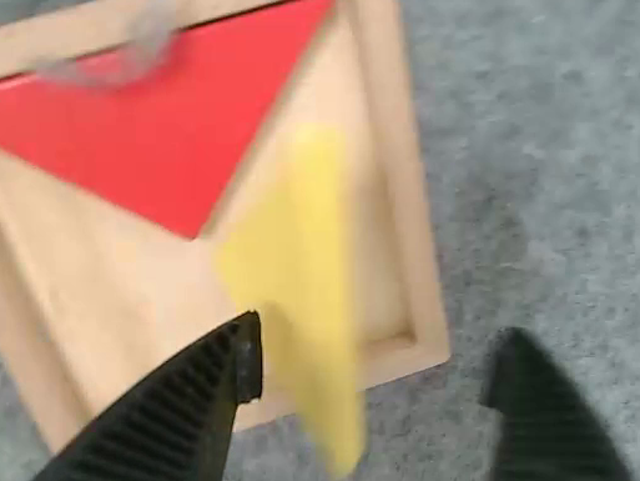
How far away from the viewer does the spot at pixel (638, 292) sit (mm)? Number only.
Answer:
192
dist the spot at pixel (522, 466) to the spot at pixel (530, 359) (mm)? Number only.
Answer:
28
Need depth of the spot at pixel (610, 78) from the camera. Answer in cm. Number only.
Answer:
16.2
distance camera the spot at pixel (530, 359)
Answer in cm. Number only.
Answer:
10.9
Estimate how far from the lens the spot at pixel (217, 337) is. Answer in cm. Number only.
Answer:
11.1
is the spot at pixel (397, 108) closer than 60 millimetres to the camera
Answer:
No.
